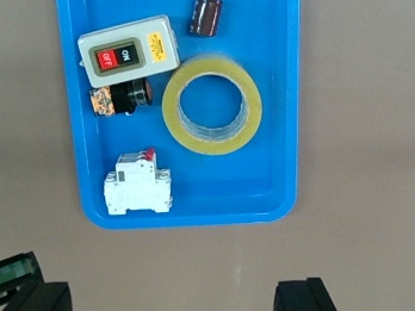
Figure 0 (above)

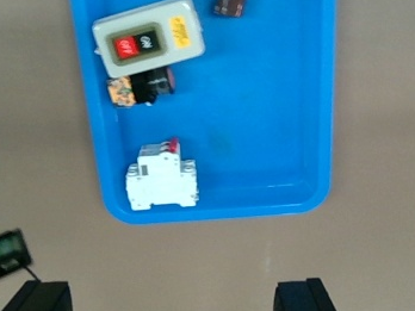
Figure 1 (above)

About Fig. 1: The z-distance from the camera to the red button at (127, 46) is 448 mm.
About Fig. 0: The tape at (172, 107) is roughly 110 mm across.
